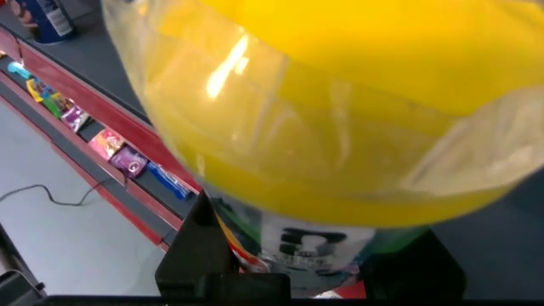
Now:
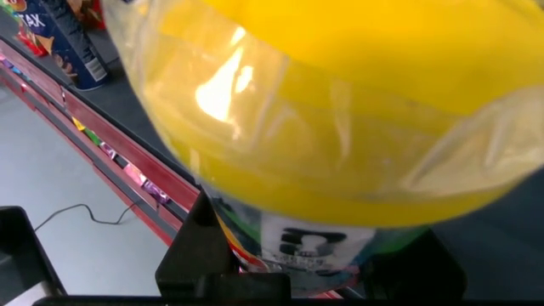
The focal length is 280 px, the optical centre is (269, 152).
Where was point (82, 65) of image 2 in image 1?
[44, 14]
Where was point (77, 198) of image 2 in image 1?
[33, 178]
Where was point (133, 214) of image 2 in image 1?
[98, 195]
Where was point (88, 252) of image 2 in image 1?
[47, 235]
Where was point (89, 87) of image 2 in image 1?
[51, 41]
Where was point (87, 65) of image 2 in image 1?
[49, 15]
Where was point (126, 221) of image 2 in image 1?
[90, 202]
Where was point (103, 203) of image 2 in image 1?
[63, 183]
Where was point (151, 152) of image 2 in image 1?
[124, 108]
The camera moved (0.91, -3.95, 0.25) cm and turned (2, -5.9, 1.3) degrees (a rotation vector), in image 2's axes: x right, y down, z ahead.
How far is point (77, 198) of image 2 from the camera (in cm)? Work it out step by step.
In image 1: (33, 178)
Lens distortion: small
Corrected for the turn = (33, 178) rotated by (-2, 5.9, -1.3) degrees = (78, 190)
Parallax in y = 190 − 198 = -8 px, too small to triangulate
Depth by eye ≈ 146.1 cm
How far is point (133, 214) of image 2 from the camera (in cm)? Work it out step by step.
In image 1: (98, 195)
Lens distortion: small
Corrected for the turn = (98, 195) rotated by (-2, 5.9, -1.3) degrees = (136, 206)
Parallax in y = 206 − 214 = -8 px, too small to triangulate
Depth by eye ≈ 134.8 cm
